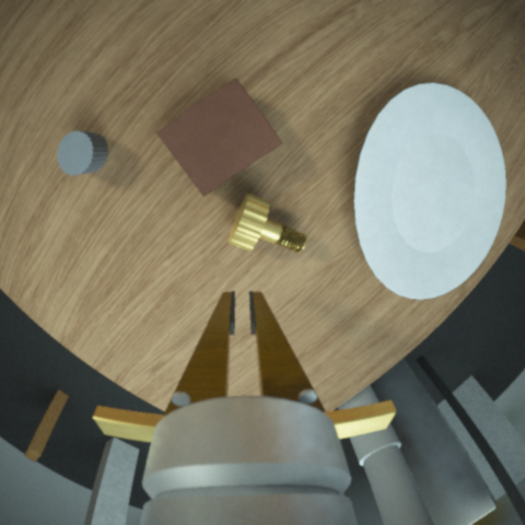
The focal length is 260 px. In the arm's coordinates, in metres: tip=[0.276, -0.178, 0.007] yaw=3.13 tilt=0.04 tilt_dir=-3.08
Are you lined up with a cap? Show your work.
Cap: pixel (82, 152)
Spot straight below the gripper: (238, 257)
Error right in the image ~ -0.111 m
Error up in the image ~ 0.094 m
Image right, in the arm's axes = (cos(yaw), sin(yaw)) = (cos(3.13), sin(3.13)) = (-1.000, 0.012)
Image up, in the arm's axes = (-sin(yaw), cos(yaw)) = (-0.012, -1.000)
Move = error right * image right + error up * image up = -0.111 * (-1.000, 0.012) + 0.094 * (-0.012, -1.000) = (0.110, -0.095) m
Target = tip + move = (0.276, -0.178) + (0.110, -0.095) = (0.386, -0.273) m
Distance to move = sqrt(0.110**2 + (-0.095)**2) = 0.145 m
Lined up (within 0.02 m)? 0.145 >= 0.02, so no
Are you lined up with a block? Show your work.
Block: pixel (219, 137)
Spot straight below the gripper: (238, 257)
Error right in the image ~ -0.012 m
Error up in the image ~ 0.094 m
Image right, in the arm's axes = (cos(yaw), sin(yaw)) = (cos(3.13), sin(3.13)) = (-1.000, 0.012)
Image up, in the arm's axes = (-sin(yaw), cos(yaw)) = (-0.012, -1.000)
Move = error right * image right + error up * image up = -0.012 * (-1.000, 0.012) + 0.094 * (-0.012, -1.000) = (0.011, -0.094) m
Target = tip + move = (0.276, -0.178) + (0.011, -0.094) = (0.287, -0.272) m
Distance to move = sqrt(0.011**2 + (-0.094)**2) = 0.095 m
Lined up (within 0.02 m)? 0.095 >= 0.02, so no
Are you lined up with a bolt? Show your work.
Bolt: pixel (256, 223)
Spot straight below the gripper: (238, 257)
Error right in the image ~ 0.011 m
Error up in the image ~ 0.038 m
Image right, in the arm's axes = (cos(yaw), sin(yaw)) = (cos(3.13), sin(3.13)) = (-1.000, 0.012)
Image up, in the arm's axes = (-sin(yaw), cos(yaw)) = (-0.012, -1.000)
Move = error right * image right + error up * image up = 0.011 * (-1.000, 0.012) + 0.038 * (-0.012, -1.000) = (-0.011, -0.038) m
Target = tip + move = (0.276, -0.178) + (-0.011, -0.038) = (0.265, -0.216) m
Distance to move = sqrt((-0.011)**2 + (-0.038)**2) = 0.040 m
Lined up (within 0.02 m)? 0.040 >= 0.02, so no
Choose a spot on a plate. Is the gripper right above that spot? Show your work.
Plate: pixel (429, 190)
Spot straight below the gripper: (238, 257)
Error right in the image ~ 0.176 m
Error up in the image ~ 0.064 m
Image right, in the arm's axes = (cos(yaw), sin(yaw)) = (cos(3.13), sin(3.13)) = (-1.000, 0.012)
Image up, in the arm's axes = (-sin(yaw), cos(yaw)) = (-0.012, -1.000)
Move = error right * image right + error up * image up = 0.176 * (-1.000, 0.012) + 0.064 * (-0.012, -1.000) = (-0.177, -0.062) m
Target = tip + move = (0.276, -0.178) + (-0.177, -0.062) = (0.099, -0.240) m
Distance to move = sqrt((-0.177)**2 + (-0.062)**2) = 0.188 m
Lined up (within 0.02 m)? 0.188 >= 0.02, so no
